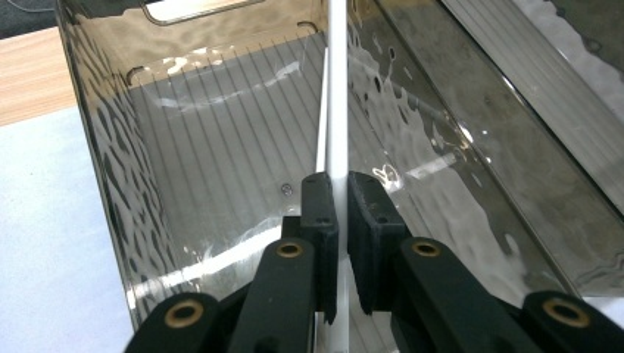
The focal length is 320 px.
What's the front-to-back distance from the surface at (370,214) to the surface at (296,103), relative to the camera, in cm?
15.5
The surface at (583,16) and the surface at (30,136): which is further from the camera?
surface at (583,16)
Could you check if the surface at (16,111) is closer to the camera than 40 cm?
Yes
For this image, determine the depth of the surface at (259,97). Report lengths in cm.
22.9
